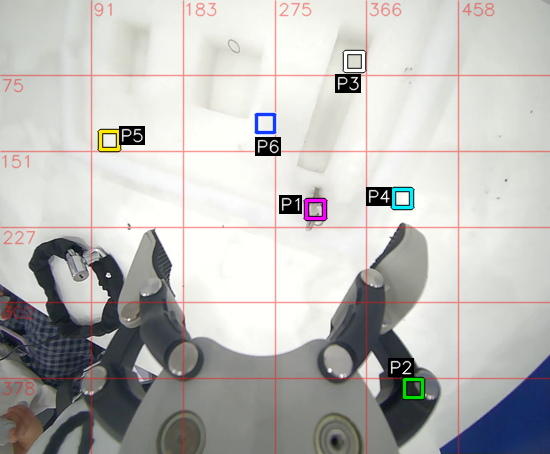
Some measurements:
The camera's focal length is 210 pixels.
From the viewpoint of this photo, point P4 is 0.184 m away.
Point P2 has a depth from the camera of 0.063 m.
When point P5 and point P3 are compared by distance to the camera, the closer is point P3.
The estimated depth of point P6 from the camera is 0.162 m.
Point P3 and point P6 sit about 0.075 m from each other.
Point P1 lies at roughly 0.170 m from the camera.
